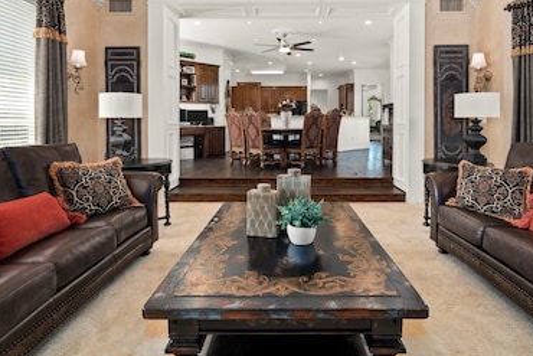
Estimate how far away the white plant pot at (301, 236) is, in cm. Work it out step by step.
Endpoints: (286, 229), (316, 232)
Physical span ≈ 16.6 cm
Apparent span = √((316 - 286)² + (232 - 229)²) = 30 px
Focal length ≈ 400 px
Distance = focal length × physical span / apparent span = 400 × 16.6 / 30 = 221.3 cm
